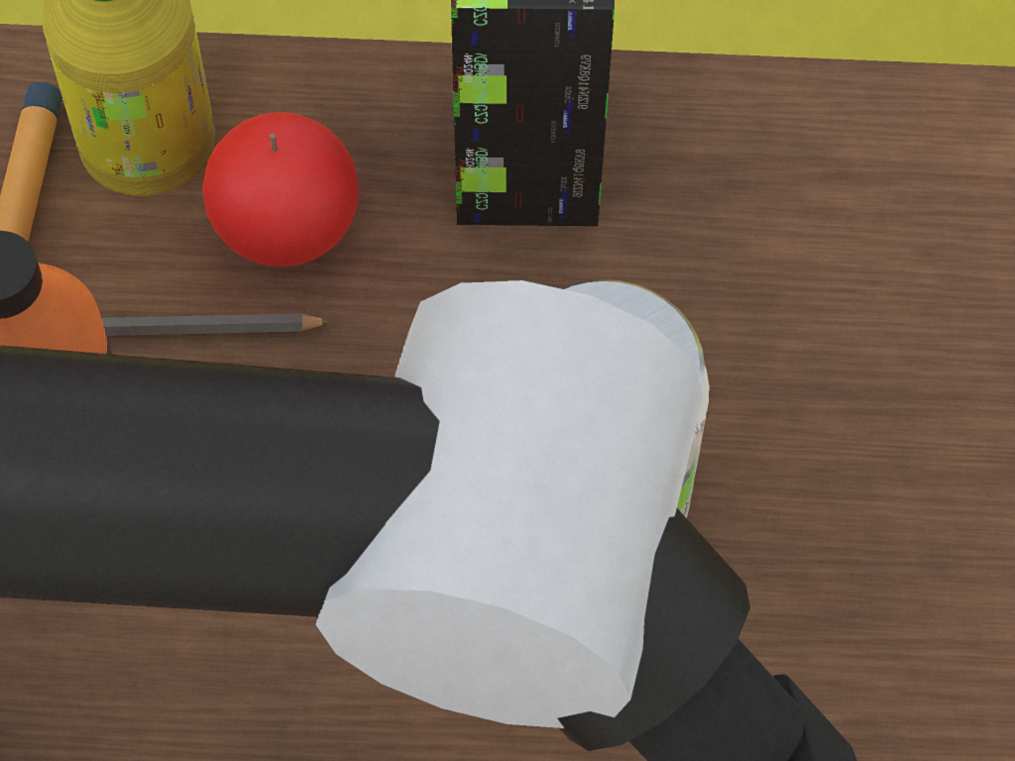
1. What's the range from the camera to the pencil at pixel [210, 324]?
~96.3 cm
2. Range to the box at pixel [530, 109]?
~91.8 cm
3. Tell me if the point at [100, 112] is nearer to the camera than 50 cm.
no
